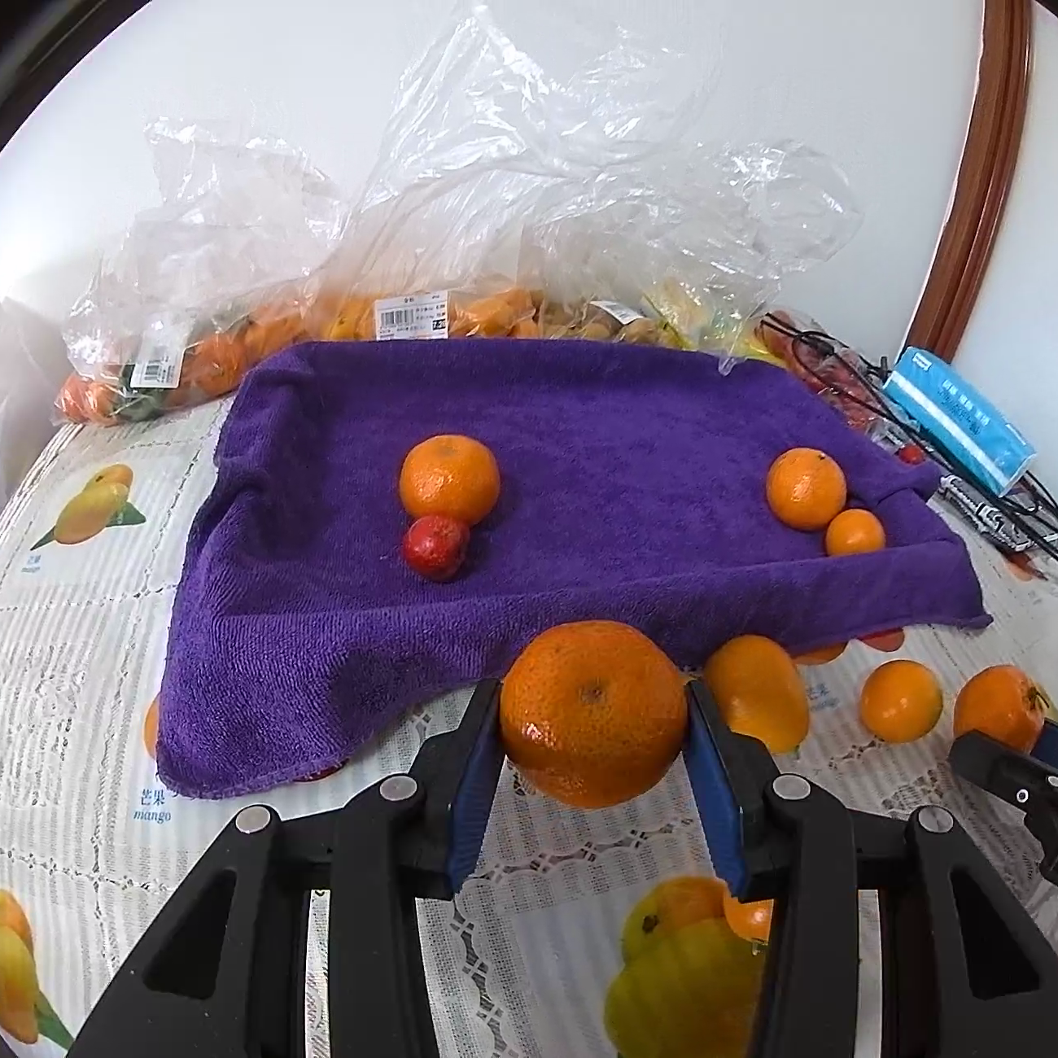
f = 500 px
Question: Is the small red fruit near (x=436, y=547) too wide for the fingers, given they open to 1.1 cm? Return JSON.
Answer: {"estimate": true}

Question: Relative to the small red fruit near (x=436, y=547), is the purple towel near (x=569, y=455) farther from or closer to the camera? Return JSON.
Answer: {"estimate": "farther"}

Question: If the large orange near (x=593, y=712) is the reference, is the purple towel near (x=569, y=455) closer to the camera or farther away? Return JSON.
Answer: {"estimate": "farther"}

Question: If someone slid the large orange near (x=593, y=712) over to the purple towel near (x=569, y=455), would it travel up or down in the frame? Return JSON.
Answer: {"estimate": "up"}

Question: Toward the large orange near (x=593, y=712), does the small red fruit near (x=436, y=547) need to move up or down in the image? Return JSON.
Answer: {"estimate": "down"}

